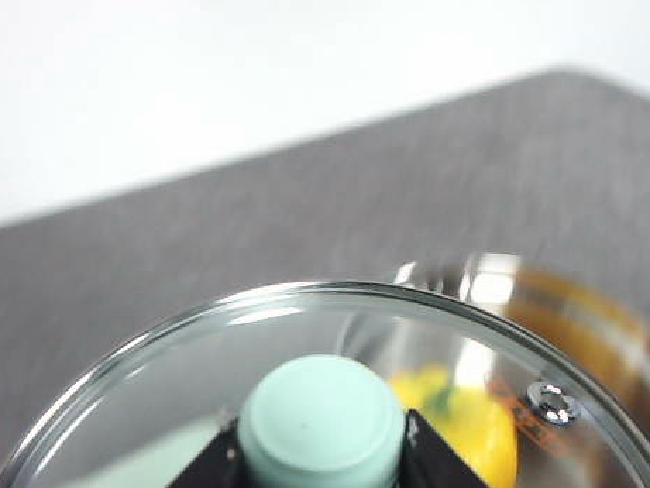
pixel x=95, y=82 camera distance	595 millimeters
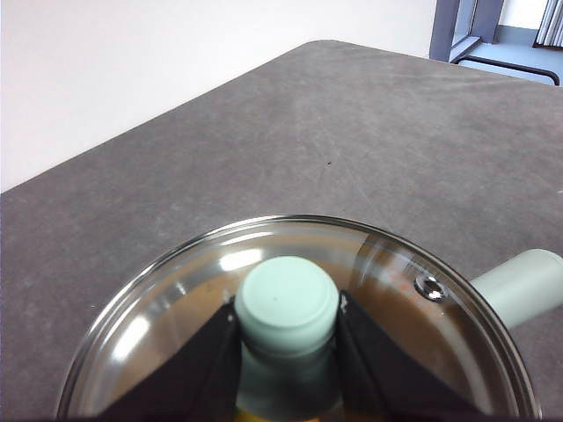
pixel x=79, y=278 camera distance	380 millimeters
